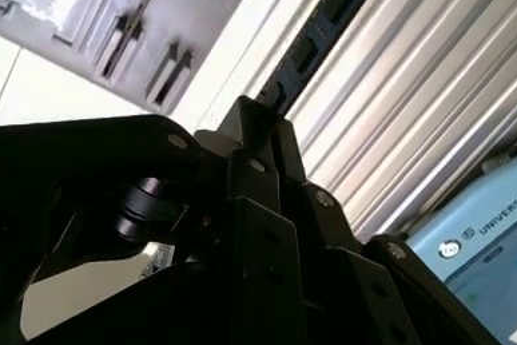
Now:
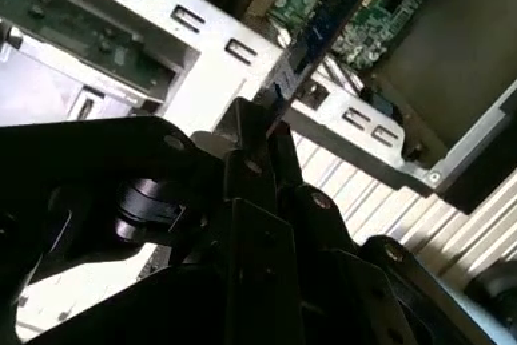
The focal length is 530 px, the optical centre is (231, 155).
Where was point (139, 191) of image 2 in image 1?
moved
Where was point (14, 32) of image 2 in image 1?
out of view
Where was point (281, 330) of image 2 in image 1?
on the gripper
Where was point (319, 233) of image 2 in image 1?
on the gripper
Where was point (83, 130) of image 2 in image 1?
on the gripper
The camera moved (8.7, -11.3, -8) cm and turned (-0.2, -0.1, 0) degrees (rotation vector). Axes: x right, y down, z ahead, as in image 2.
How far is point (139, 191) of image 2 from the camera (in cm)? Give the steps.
In image 1: it moved, so can't triangulate
Estimated depth ≈ 10.3 cm
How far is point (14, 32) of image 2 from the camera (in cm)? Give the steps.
In image 1: out of view, so can't triangulate
Estimated depth ≈ 27.7 cm
